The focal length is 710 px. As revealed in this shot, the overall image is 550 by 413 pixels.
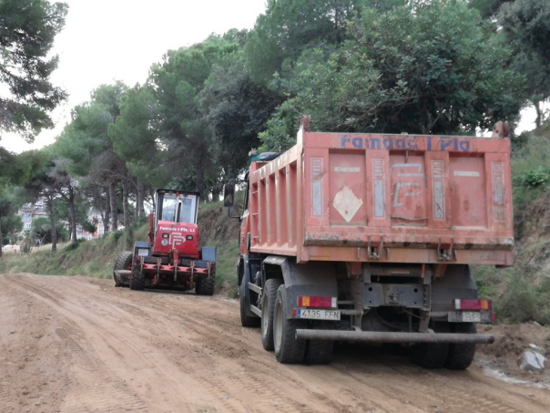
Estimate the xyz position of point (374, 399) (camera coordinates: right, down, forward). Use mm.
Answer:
(981, 1913, 7097)

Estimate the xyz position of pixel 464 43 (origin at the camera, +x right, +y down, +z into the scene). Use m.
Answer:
(3.74, -3.23, 14.26)

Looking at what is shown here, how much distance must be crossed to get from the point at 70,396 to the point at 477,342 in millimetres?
4584

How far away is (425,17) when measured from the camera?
14262 mm

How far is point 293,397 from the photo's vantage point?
7080 mm

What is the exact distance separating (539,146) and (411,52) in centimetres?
443

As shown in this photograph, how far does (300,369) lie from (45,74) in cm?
1790

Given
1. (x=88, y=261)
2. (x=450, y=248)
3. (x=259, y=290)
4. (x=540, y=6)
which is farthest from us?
(x=88, y=261)

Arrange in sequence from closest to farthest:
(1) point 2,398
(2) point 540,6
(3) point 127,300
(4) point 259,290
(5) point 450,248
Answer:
1. (1) point 2,398
2. (5) point 450,248
3. (4) point 259,290
4. (3) point 127,300
5. (2) point 540,6

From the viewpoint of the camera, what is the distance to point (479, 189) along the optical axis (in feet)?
27.9

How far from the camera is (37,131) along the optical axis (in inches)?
923

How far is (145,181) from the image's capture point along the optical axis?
36.4m

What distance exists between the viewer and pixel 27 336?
10.8 metres

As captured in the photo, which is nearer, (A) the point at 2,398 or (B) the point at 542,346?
(A) the point at 2,398

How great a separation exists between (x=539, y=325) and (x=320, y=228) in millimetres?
4169

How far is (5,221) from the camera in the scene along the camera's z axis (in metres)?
64.5

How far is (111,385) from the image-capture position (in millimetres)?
7420

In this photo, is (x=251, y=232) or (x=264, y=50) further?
(x=264, y=50)

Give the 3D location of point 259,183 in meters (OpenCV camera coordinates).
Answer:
(-0.25, -0.37, 11.47)

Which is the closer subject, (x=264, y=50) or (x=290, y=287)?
(x=290, y=287)

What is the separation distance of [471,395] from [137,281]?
1486 cm

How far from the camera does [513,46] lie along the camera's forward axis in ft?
70.5

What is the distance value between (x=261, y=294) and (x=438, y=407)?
4196 mm
